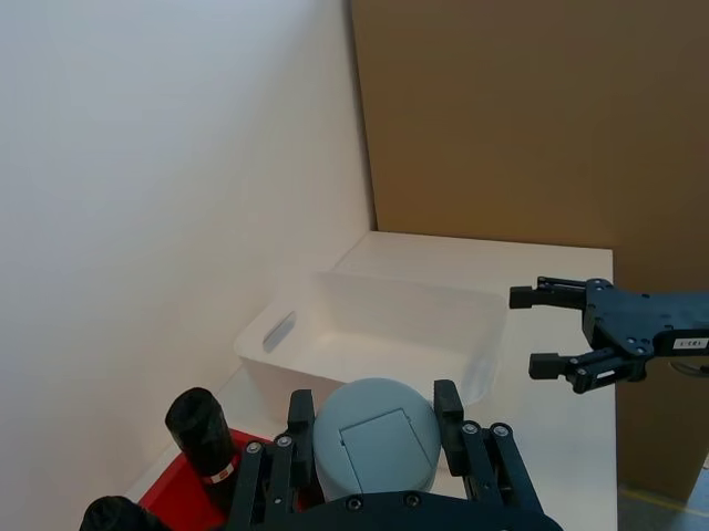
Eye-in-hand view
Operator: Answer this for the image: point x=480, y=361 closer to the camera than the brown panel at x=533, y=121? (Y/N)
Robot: Y.
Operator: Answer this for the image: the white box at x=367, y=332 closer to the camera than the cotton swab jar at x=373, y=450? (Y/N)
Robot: N.
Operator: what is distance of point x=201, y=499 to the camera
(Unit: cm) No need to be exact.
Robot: 45 cm.
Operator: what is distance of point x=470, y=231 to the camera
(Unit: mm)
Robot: 928 mm.
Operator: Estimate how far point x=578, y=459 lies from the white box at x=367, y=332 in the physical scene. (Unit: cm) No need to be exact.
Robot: 31 cm.
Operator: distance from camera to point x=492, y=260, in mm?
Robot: 848 mm.
